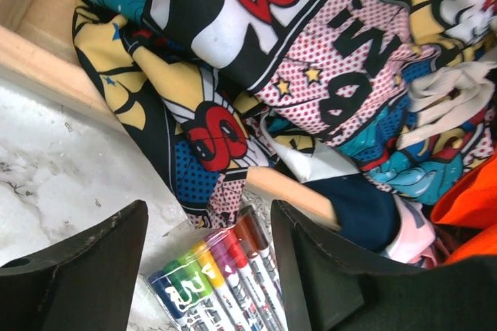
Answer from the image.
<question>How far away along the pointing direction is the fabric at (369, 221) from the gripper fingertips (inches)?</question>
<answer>Approx. 1.6 in.</answer>
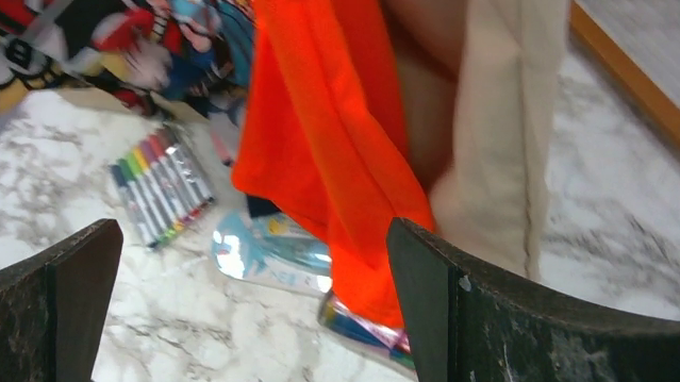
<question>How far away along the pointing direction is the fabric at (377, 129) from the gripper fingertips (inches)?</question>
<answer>Approx. 3.7 in.</answer>
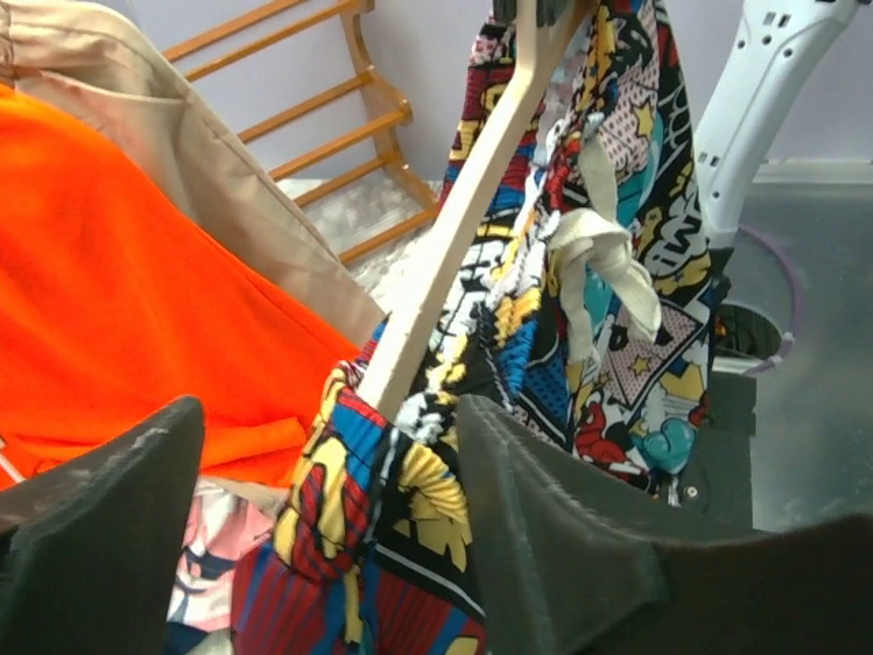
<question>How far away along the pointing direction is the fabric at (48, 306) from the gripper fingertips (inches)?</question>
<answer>Approx. 8.2 in.</answer>
